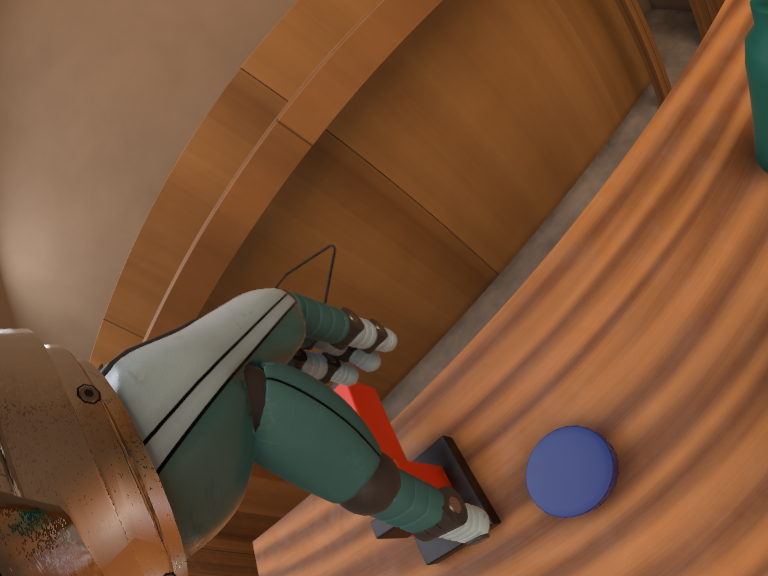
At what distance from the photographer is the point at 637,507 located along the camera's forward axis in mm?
214

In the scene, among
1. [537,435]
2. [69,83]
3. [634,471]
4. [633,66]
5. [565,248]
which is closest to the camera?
[634,471]

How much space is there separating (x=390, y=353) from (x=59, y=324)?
151.9 cm

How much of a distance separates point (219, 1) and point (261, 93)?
1.597 ft

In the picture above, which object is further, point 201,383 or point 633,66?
point 633,66

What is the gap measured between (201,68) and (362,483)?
1337mm

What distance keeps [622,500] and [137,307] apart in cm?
127.6

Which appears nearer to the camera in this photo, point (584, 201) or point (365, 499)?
point (365, 499)

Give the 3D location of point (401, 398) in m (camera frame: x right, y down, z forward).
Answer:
(0.076, 0.480, 1.557)

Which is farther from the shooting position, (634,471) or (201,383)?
(634,471)

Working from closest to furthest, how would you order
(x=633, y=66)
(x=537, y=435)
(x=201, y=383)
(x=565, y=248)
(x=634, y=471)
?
(x=201, y=383)
(x=634, y=471)
(x=537, y=435)
(x=565, y=248)
(x=633, y=66)

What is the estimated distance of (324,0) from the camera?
754mm

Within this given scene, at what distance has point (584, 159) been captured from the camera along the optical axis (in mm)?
1305

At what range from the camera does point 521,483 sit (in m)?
0.302

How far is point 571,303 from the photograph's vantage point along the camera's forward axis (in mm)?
351

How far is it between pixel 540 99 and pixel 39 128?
1813 millimetres

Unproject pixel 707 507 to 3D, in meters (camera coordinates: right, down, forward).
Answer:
(0.249, 0.169, 0.169)

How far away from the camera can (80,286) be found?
3.867 ft

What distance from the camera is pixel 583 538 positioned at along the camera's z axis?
232 millimetres

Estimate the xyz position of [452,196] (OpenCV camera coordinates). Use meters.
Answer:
(0.230, -0.307, 1.201)

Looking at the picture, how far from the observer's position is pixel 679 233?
28.2 cm

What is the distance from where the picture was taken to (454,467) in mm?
344

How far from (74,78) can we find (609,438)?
1.613 m
